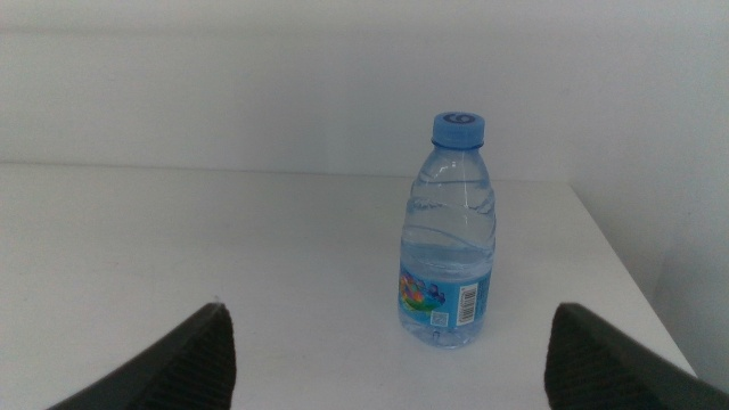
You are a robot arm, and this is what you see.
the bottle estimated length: 16.7 cm
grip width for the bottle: 6.2 cm
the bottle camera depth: 34.0 cm
